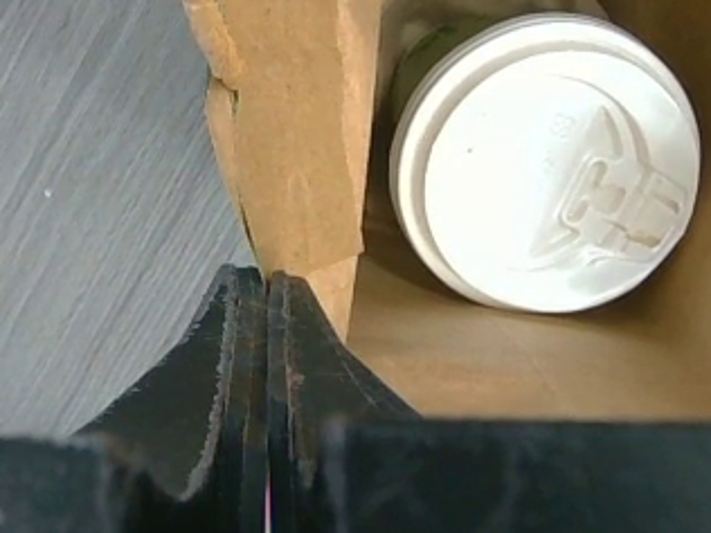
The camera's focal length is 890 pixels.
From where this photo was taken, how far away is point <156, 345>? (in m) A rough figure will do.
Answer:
It's about 0.41 m away.
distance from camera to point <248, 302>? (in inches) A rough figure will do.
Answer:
5 in or so.
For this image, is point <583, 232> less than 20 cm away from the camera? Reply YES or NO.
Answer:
NO.
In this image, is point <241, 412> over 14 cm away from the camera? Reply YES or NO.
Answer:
NO.
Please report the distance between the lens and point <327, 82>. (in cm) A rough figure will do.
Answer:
Its depth is about 16 cm.
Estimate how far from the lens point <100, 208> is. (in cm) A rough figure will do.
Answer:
Approximately 40 cm.
